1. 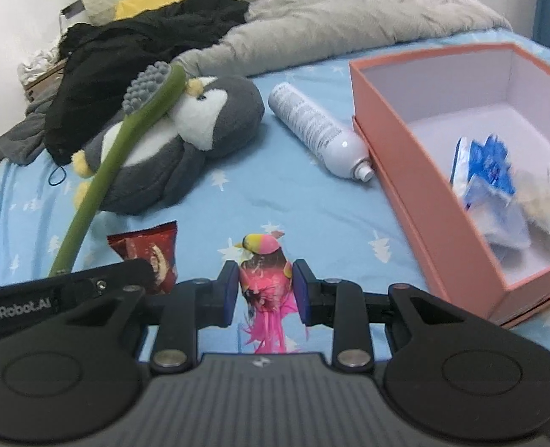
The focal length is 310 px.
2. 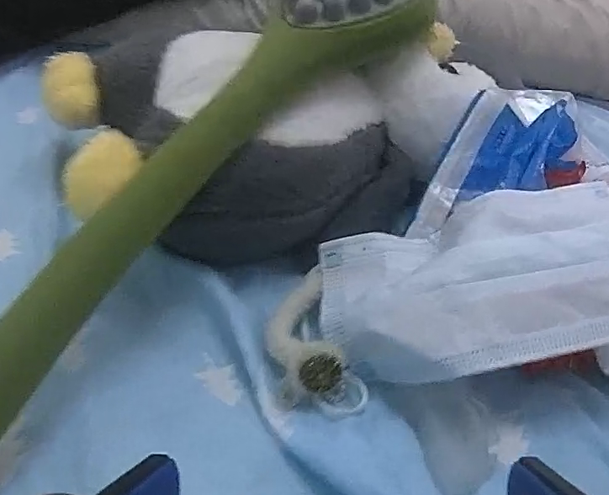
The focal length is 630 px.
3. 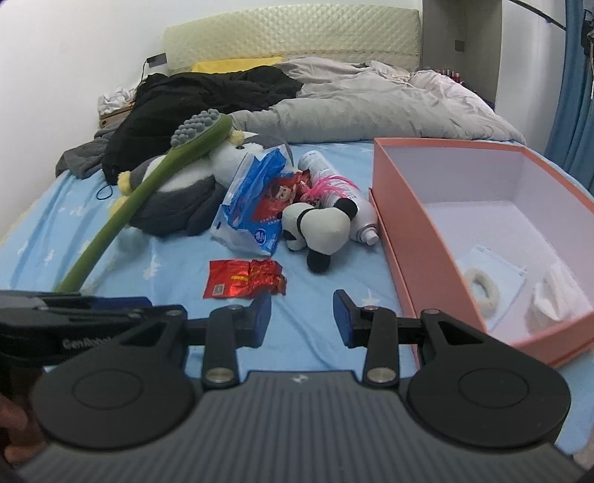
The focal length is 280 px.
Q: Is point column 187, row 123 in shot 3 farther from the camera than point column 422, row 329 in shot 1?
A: Yes
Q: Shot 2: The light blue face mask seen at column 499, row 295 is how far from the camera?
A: 11.2 inches
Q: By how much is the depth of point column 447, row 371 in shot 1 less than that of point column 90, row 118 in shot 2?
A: 12.2 inches
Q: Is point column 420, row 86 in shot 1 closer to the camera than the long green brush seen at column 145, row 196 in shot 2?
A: No
